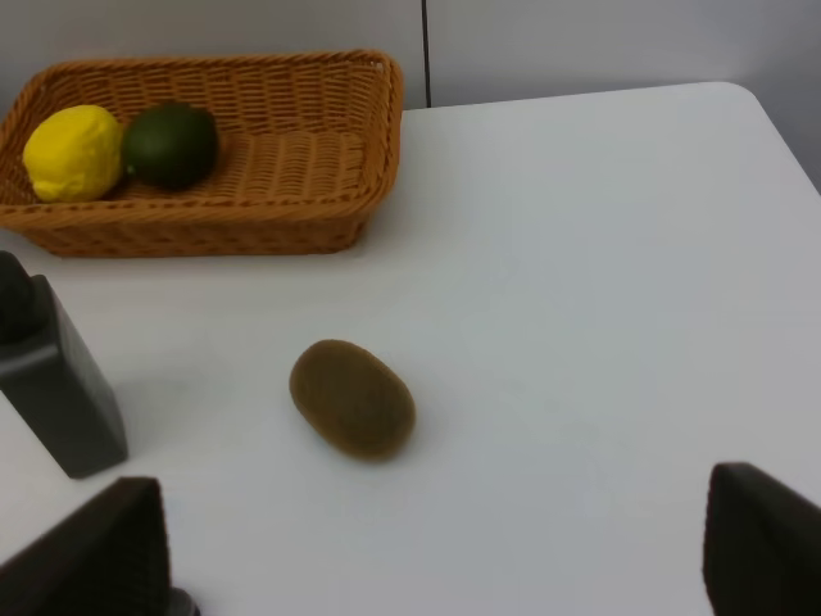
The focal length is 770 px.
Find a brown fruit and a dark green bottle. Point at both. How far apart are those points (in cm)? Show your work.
Brown fruit: at (353, 399), depth ~ 42.6 cm
Dark green bottle: at (51, 377), depth ~ 38.1 cm
Offset across the image ~ 14.5 cm
Depth offset = 42.6 - 38.1 = 4.5 cm
Straight-line distance = sqrt(offset across the image**2 + depth offset**2) = sqrt(14.5**2 + 4.5**2) = 15.2 cm
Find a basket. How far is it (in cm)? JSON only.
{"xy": [284, 168], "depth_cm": 64.1}
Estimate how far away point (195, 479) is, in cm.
44.2
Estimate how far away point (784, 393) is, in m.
0.455
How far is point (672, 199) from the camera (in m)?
0.585
